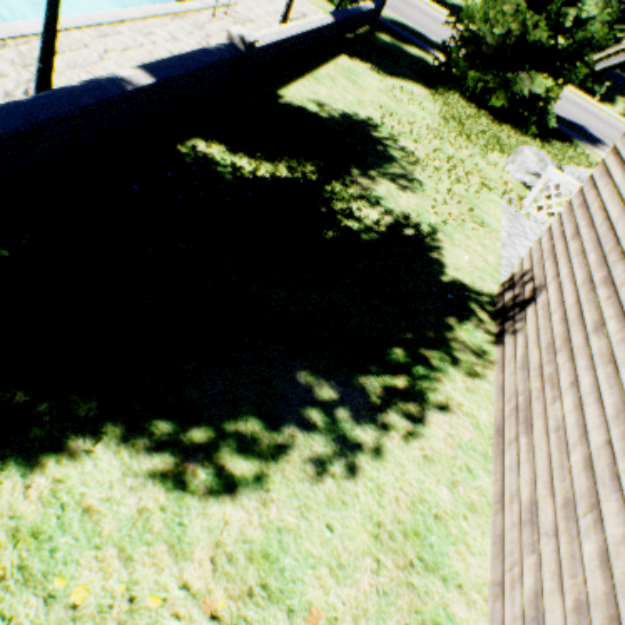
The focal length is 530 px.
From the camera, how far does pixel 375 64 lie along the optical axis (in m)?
15.7

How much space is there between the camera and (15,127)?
525 cm

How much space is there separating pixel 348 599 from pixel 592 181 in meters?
5.97

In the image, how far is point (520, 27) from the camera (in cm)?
1504

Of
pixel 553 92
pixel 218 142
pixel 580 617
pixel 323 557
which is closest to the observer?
pixel 580 617

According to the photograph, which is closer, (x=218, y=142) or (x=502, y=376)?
(x=502, y=376)

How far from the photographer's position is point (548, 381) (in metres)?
5.33

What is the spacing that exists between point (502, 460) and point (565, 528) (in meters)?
1.51

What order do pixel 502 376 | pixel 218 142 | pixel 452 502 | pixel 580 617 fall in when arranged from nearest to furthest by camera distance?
pixel 580 617
pixel 452 502
pixel 502 376
pixel 218 142

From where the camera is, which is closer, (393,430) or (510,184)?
(393,430)

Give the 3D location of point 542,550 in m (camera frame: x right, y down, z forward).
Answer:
(1.82, 1.86, 4.12)

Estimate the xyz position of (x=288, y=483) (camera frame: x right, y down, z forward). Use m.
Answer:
(-0.17, 1.42, 4.59)

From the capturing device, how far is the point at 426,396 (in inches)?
237

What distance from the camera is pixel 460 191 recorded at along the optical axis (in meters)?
11.1

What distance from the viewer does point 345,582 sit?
4.18 m

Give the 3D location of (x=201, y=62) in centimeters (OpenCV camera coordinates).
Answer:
(-164, -381, 816)

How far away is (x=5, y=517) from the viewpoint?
368 centimetres

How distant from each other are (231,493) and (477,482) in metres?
2.56

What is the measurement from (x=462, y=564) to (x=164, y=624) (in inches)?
98.1

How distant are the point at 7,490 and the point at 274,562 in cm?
187

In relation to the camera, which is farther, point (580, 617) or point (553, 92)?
point (553, 92)

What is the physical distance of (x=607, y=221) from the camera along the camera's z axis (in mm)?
5825

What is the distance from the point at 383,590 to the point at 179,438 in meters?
2.00
